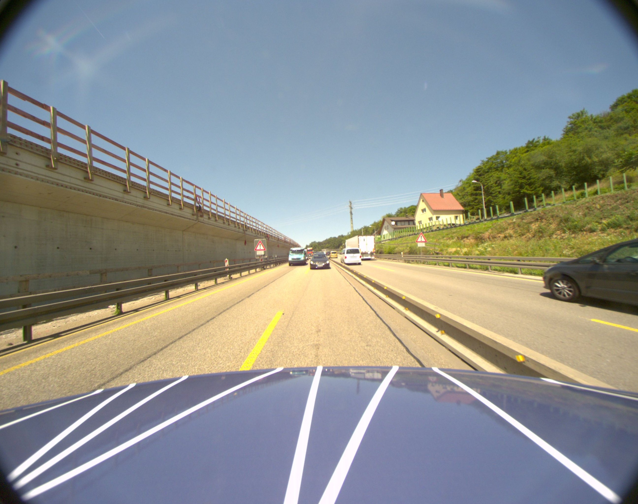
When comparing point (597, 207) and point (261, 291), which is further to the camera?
point (597, 207)

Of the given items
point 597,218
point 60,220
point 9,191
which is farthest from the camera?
point 597,218

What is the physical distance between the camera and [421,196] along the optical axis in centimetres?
5630

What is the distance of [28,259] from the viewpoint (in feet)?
23.6

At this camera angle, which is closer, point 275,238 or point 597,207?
point 597,207

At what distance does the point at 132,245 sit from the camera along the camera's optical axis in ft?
36.8

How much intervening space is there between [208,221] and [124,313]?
1115cm

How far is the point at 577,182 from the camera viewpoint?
4032cm

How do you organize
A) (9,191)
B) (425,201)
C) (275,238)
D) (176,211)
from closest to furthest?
1. (9,191)
2. (176,211)
3. (275,238)
4. (425,201)

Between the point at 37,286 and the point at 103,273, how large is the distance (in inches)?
88.5

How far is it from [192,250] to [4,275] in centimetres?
991

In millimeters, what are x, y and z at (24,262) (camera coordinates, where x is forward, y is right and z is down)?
(7077, -9350, 265)

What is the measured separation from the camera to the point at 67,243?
8.35 metres

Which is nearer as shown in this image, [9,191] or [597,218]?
[9,191]

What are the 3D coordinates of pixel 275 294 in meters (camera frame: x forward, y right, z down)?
(9.24, -1.85, 1.64)

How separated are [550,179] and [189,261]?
58438 millimetres

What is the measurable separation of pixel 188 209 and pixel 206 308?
32.2 ft

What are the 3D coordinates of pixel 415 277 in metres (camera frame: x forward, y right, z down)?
(13.05, 5.56, 1.34)

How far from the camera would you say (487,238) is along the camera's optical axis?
75.5 feet

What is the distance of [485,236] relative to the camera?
23.1 meters

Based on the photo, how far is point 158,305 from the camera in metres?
8.01

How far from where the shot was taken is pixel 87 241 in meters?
9.03

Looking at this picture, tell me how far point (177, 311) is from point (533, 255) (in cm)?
1916
